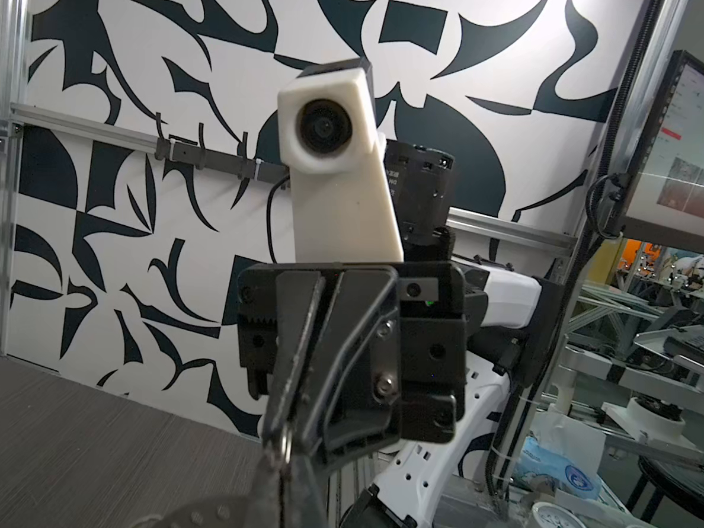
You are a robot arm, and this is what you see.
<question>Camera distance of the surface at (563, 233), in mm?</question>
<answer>725 millimetres.</answer>
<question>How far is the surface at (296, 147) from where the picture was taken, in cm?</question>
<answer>14.8 centimetres.</answer>
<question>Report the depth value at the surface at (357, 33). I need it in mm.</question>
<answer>660 millimetres.</answer>
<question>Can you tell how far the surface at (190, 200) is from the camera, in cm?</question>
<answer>69.5 centimetres.</answer>
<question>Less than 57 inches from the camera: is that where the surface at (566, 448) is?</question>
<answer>Yes.</answer>
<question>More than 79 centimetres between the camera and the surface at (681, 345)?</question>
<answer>No.</answer>
